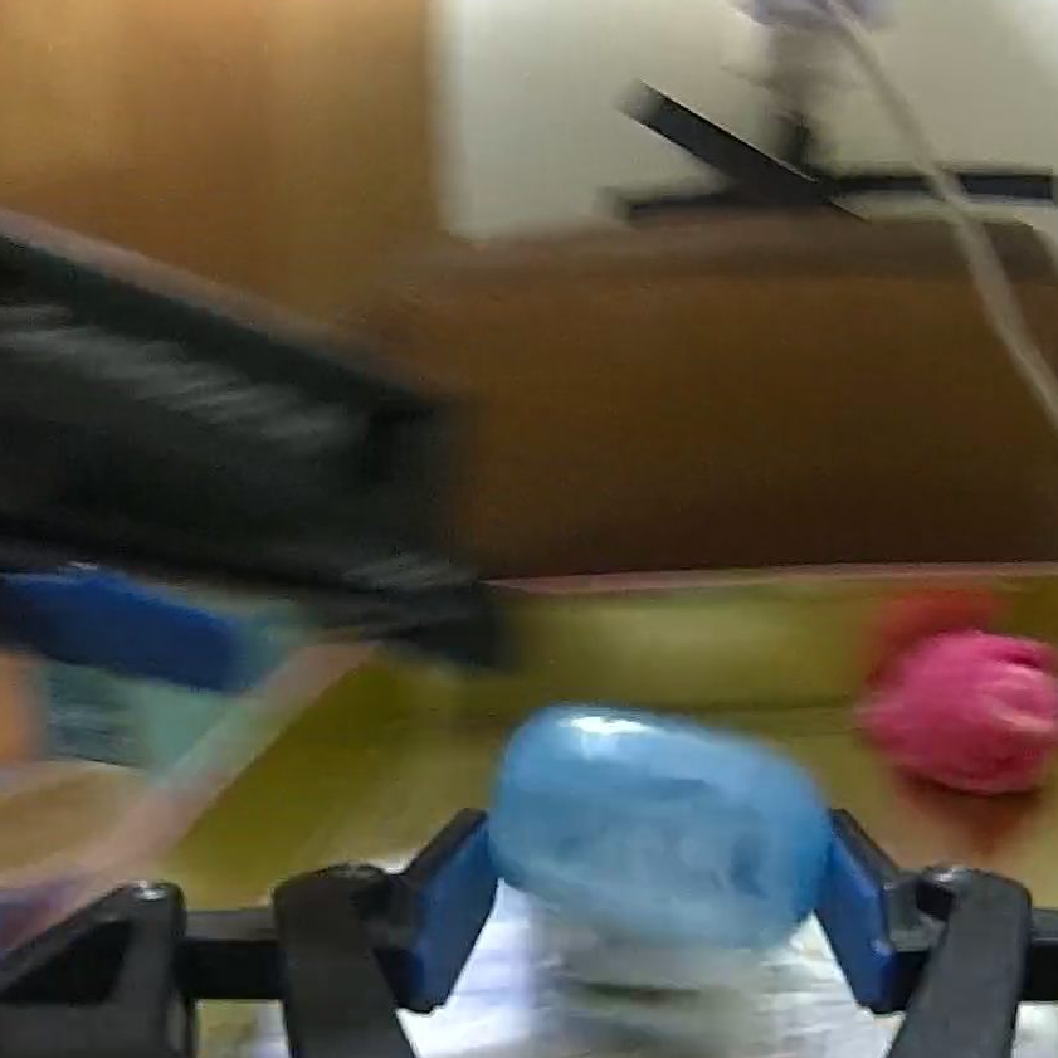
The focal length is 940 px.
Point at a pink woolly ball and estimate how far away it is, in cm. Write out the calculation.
Location: (968, 712)
Opposite edges: (946, 785), (989, 632)
Apparent size = √((989 − 946)² + (785 − 632)²) = 159 px
Real size ≈ 5.4 cm
Distance = focal length × real size / apparent size = 940 × 5.4 / 159 = 31.9 cm
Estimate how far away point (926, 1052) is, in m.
0.065
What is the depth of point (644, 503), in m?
0.373
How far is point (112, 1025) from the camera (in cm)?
6.0
